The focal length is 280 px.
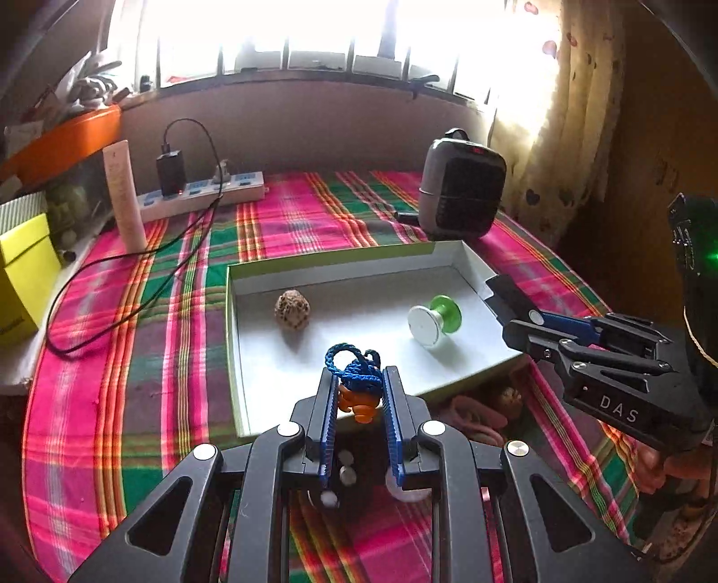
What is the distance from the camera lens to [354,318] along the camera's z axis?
0.23 meters

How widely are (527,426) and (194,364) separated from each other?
10.32 inches

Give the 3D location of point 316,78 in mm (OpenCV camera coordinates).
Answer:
(-88, -471, 428)

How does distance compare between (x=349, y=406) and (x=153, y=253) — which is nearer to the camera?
(x=349, y=406)

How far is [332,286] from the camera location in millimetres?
257

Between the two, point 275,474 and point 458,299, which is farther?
point 458,299

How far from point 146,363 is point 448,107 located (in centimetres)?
78.0

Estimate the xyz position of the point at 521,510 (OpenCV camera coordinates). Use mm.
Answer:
(39, 49, 44)

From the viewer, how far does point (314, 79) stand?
1.406 ft

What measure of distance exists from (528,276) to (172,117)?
69.9 cm

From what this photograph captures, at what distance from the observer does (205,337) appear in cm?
19.9

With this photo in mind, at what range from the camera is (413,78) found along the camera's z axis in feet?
1.61

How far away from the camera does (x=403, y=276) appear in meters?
0.28

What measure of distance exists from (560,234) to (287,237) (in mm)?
932

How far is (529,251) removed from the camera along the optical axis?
0.38 metres

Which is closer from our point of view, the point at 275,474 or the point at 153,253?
the point at 275,474

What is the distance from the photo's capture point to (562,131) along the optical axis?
1.633 ft
